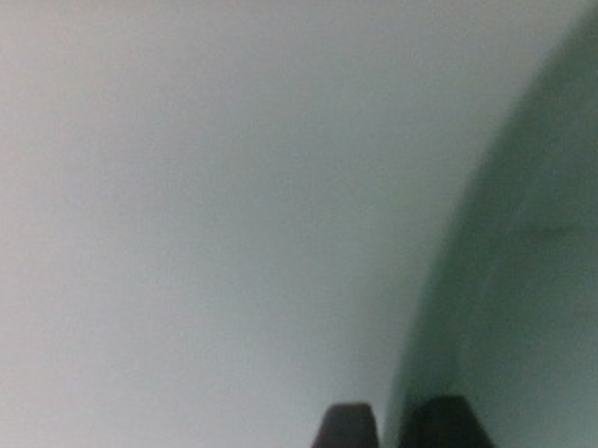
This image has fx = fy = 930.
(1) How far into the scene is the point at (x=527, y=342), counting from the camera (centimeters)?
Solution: 13.2 centimeters, roughly.
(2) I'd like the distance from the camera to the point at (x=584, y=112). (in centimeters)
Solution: The point at (x=584, y=112) sits about 12.6 centimeters away.
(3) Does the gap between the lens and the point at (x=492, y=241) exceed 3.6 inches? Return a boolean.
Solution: True
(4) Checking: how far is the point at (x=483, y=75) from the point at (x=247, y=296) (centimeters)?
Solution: Close to 4.5 centimeters.
